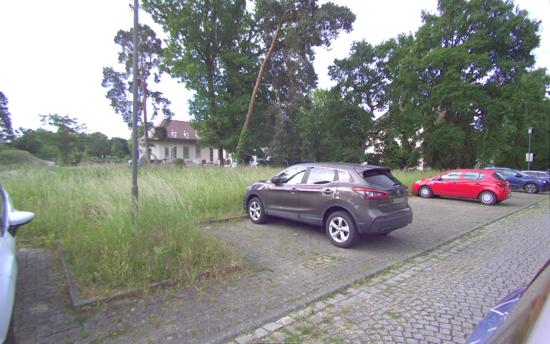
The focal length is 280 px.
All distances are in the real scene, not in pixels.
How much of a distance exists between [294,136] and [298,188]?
55.6 meters

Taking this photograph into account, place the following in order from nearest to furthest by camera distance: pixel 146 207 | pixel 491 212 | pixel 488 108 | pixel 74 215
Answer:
pixel 146 207 < pixel 74 215 < pixel 491 212 < pixel 488 108

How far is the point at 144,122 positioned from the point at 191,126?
12360mm

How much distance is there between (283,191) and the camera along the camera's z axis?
6.70 meters

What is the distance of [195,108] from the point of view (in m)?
33.9

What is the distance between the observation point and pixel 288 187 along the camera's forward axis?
6546 millimetres

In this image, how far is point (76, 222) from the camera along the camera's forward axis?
17.6 feet

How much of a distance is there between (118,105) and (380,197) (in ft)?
151

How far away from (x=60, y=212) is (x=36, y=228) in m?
0.71

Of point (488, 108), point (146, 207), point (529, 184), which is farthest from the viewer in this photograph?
point (488, 108)

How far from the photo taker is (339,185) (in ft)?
18.1

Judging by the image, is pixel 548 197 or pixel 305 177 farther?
pixel 548 197

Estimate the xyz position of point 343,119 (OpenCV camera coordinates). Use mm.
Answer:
(9829, -6444, 38899)

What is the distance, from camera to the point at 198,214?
7.49m

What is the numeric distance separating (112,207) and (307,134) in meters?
58.5

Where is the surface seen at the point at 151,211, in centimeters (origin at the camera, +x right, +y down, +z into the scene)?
(-202, 70, 481)

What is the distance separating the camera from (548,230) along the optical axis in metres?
6.78

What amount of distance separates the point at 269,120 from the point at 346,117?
13.6 meters

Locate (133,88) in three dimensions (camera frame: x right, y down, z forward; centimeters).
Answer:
(-226, -127, 468)

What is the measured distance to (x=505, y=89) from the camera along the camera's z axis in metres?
35.3

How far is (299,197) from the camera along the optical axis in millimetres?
6271

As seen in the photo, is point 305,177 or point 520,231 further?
point 520,231

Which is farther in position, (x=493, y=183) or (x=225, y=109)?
(x=225, y=109)
